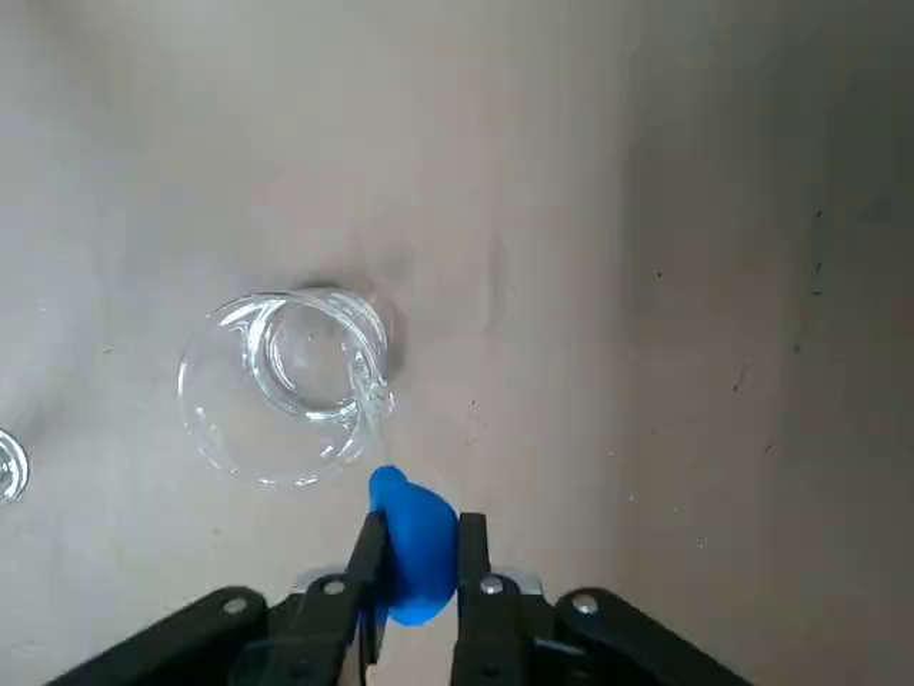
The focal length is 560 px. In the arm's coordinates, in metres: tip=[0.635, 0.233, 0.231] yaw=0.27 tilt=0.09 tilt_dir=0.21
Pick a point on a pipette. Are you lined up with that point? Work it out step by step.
Pipette: pixel (412, 549)
Going straight down, the gripper lands at: (428, 539)
Gap right in the picture ~ -0.004 m
Gap up in the picture ~ 0.006 m
Picture right, in the arm's axes = (cos(yaw), sin(yaw)) = (cos(0.27), sin(0.27)) = (0.964, 0.267)
Picture up, in the arm's axes = (-sin(yaw), cos(yaw)) = (-0.267, 0.964)
Move = gap right * picture right + gap up * picture up = -0.004 * (0.964, 0.267) + 0.006 * (-0.267, 0.964) = (-0.005, 0.005) m
Goal = tip + move = (0.635, 0.233) + (-0.005, 0.005) = (0.630, 0.238) m
Length of the move = sqrt((-0.005)**2 + 0.005**2) = 0.007 m
Lined up (within 0.02 m)? 0.007 < 0.02, so yes
